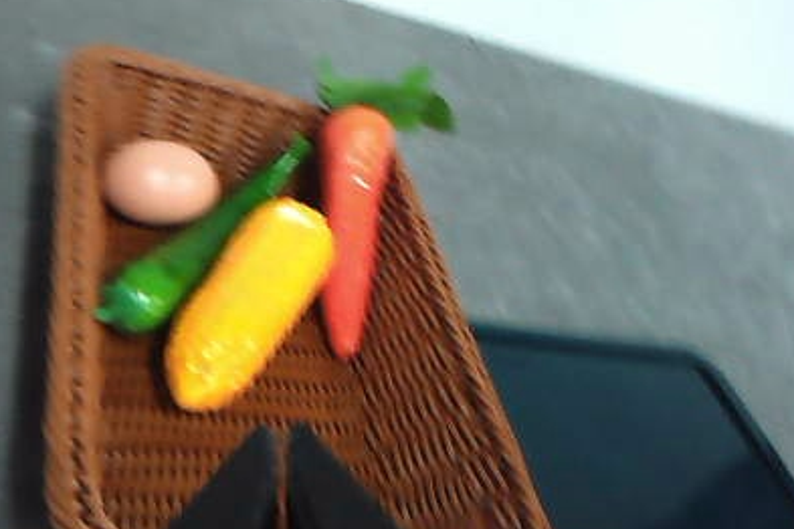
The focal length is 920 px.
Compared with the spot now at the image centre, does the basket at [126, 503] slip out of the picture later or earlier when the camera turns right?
earlier
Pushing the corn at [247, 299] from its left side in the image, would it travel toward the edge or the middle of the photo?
the middle
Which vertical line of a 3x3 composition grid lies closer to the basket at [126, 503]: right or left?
left
